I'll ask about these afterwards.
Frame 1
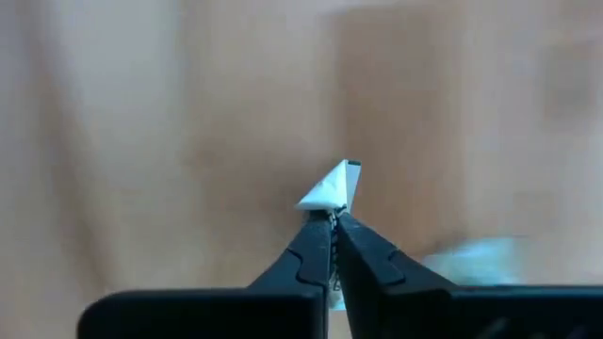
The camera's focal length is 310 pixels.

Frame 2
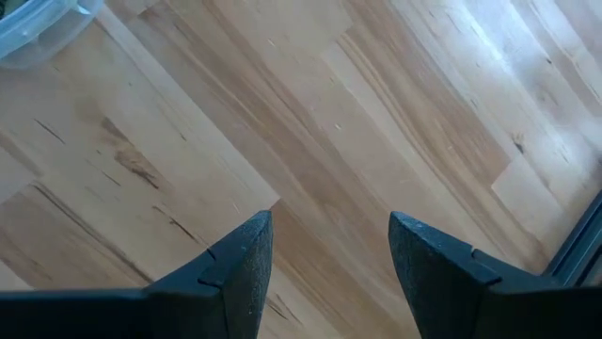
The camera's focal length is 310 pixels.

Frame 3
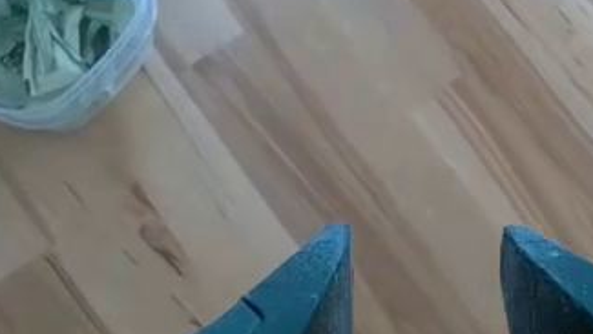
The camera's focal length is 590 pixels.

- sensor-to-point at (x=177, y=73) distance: 32 centimetres.
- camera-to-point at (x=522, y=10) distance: 33 centimetres.
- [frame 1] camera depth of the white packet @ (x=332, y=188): 10 centimetres.
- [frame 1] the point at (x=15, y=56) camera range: 10 centimetres.
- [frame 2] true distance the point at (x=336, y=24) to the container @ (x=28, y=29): 18 centimetres.
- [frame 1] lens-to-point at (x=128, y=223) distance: 11 centimetres.
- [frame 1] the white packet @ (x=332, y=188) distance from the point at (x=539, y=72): 8 centimetres.
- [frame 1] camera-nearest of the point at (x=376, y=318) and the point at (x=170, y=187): The point at (x=376, y=318).
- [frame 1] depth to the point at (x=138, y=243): 11 centimetres.
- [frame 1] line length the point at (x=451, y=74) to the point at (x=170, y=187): 11 centimetres.
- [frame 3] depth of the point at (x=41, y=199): 30 centimetres.
